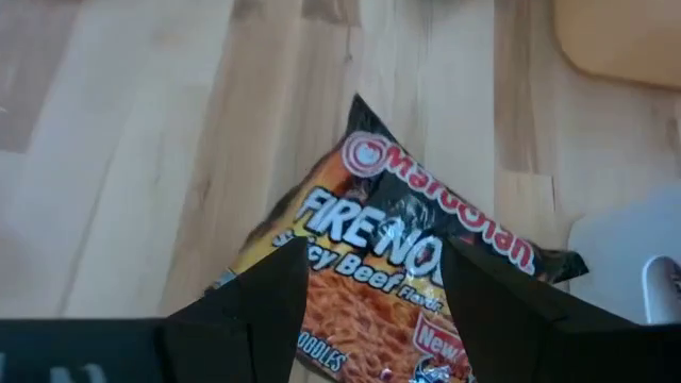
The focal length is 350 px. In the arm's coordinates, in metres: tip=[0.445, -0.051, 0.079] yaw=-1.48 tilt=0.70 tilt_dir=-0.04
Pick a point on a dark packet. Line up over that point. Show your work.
Dark packet: at (399, 265)
Going straight down, the gripper lands at: (361, 265)
Error right in the image ≈ 0.015 m
Error up in the image ≈ 0.001 m
Image right, in the arm's axes = (cos(yaw), sin(yaw)) = (cos(-1.48), sin(-1.48)) = (0.091, -0.996)
Image up, in the arm's axes = (-sin(yaw), cos(yaw)) = (0.996, 0.091)
Move = error right × image right + error up × image up = 0.015 × (0.091, -0.996) + 0.001 × (0.996, 0.091) = (0.002, -0.015) m
Target = tip + move = (0.445, -0.051) + (0.002, -0.015) = (0.447, -0.066) m
Length of the move = √(0.002² + (-0.015)²) = 0.015 m
Lined up before moving (within 0.02 m)? 0.015 < 0.02, so yes
